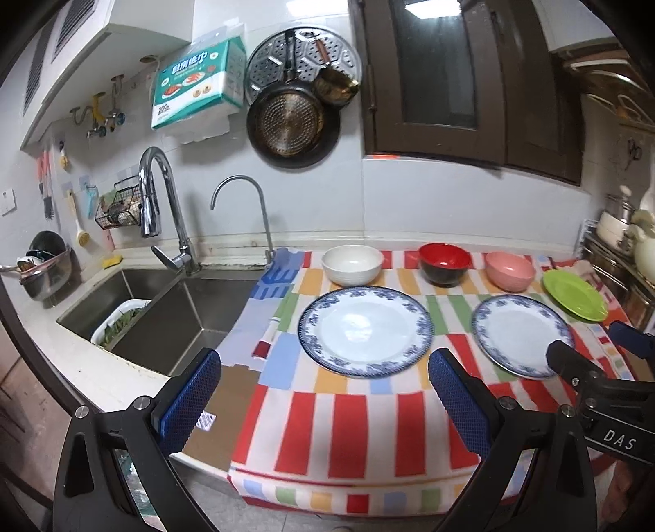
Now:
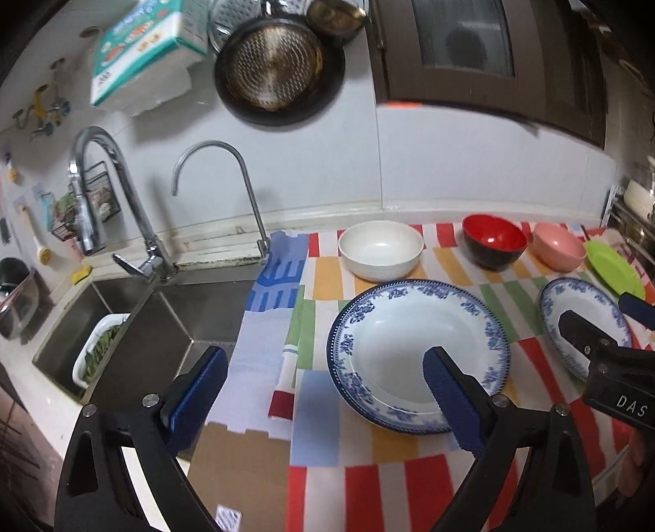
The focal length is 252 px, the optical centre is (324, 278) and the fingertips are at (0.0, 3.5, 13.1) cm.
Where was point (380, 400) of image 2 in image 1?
[326, 352]
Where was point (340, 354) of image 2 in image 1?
[307, 324]
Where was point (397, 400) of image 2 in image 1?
[338, 353]
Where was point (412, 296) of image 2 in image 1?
[368, 296]
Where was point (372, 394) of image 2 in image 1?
[322, 348]
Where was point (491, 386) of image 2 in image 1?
[410, 356]
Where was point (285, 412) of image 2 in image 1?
[263, 354]
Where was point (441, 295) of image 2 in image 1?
[390, 297]
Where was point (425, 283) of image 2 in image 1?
[380, 289]
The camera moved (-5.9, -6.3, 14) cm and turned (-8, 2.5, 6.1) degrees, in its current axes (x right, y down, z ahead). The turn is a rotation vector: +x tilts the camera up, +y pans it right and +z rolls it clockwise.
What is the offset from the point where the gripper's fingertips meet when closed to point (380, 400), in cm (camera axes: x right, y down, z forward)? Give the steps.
In image 1: (326, 352)
Lens distortion: too large to triangulate
Estimated depth ≈ 22.4 cm
Right of the camera ≈ 5.5 cm
Down from the camera ≈ 12.0 cm
From the fingertips = (right, down, depth) − fingertips = (5.5, 12.0, 22.4) − (0.0, 3.5, 13.1) = (5.5, 8.5, 9.3) cm
Is that point where the fingertips would close? no
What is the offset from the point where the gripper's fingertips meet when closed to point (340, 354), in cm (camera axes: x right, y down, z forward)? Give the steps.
In image 1: (307, 324)
Lens distortion: small
With the camera's turn undone = (307, 324) rotated by (8, -2.5, -6.1) degrees = (299, 291)
Parallax in y = 291 − 354 = -63 px
Pixels from centre = 291 − 278 = 13 px
Depth = (focal length × move down − pixels from centre × move ahead) / parallax = (252 × (-6.3) − 13 × 14) / (-63) = (-1587.6 − 182) / (-63) = -1769.6 / (-63) = 28.1 cm
Right of the camera ≈ 1.9 cm
Down from the camera ≈ 8.7 cm
From the fingertips = (right, down, depth) − fingertips = (1.9, 8.7, 28.1) − (0.0, 3.5, 13.1) = (1.9, 5.2, 15.0) cm
Is that point where the fingertips would close? no
